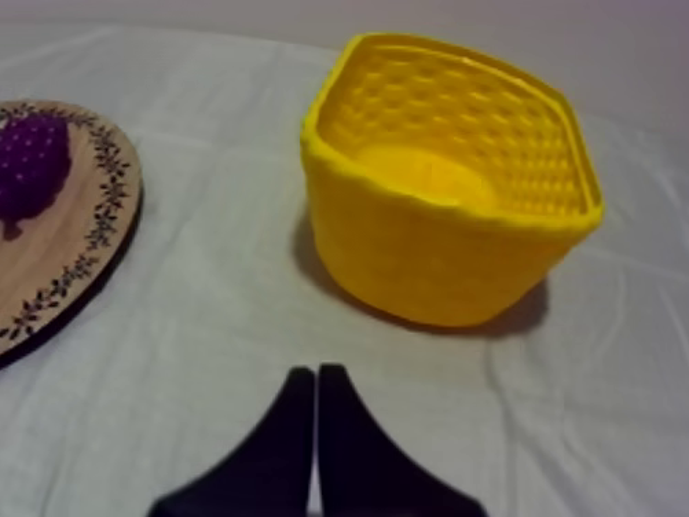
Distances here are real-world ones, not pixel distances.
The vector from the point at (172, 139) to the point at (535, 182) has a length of 30.2 cm.
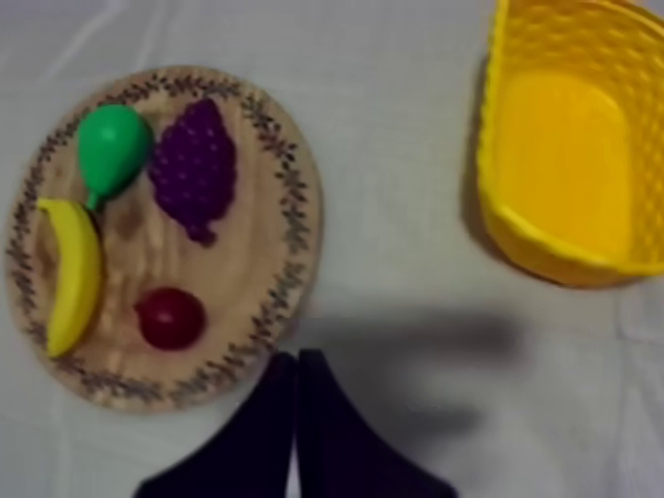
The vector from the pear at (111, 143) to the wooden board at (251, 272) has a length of 16.0 cm.
